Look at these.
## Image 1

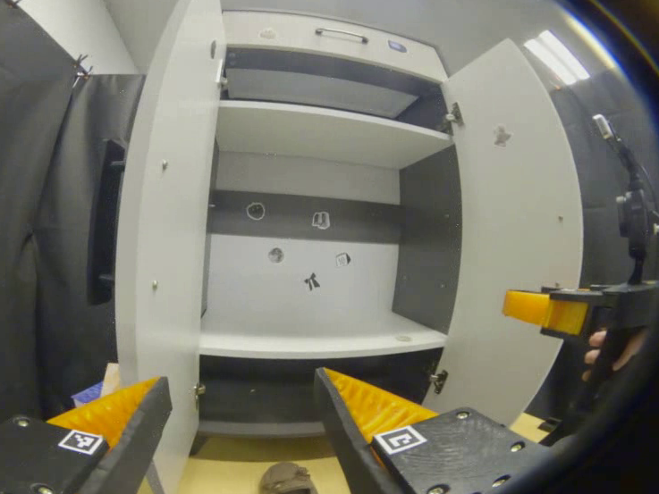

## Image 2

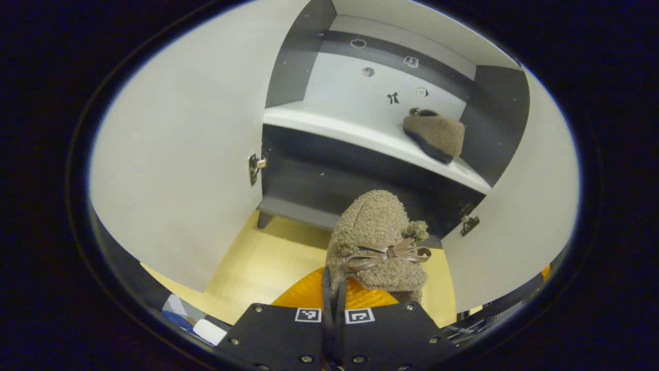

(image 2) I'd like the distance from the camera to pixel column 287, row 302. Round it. Estimated at 0.07 m.
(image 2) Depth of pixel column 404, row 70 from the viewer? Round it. Maybe 0.30 m.
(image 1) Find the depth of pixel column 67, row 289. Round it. It's about 0.67 m away.
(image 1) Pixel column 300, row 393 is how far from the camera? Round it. Its depth is about 0.60 m.
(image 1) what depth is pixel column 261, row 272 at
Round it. It's 0.67 m away.
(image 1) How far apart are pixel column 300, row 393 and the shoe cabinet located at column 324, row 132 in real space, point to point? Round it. That's roughly 0.67 m.
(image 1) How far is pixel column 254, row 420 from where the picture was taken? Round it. 0.46 m or so.
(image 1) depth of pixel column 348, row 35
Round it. Somewhere near 0.51 m.
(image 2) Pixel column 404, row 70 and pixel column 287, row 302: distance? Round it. Straight line: 0.53 m.
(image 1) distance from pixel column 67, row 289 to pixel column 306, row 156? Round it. They're about 0.95 m apart.
